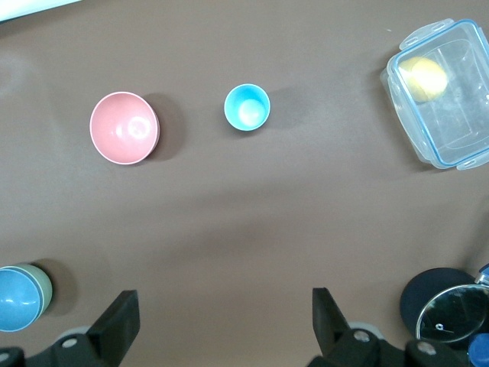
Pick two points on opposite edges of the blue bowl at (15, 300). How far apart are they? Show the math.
True span ≈ 11.5 cm
Opposite edges: (21, 273), (21, 329)
Apparent span = 329 - 273 = 56 px
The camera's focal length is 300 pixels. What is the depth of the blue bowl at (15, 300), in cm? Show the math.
Distance from the camera = focal length * true span / apparent span = 300 * 11.5 / 56 = 61.6 cm
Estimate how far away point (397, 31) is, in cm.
52.3
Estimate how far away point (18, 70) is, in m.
0.617
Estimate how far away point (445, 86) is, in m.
0.476
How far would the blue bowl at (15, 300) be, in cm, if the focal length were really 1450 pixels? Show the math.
Distance from the camera = focal length * true span / apparent span = 1450 * 11.5 / 56 = 297.8 cm
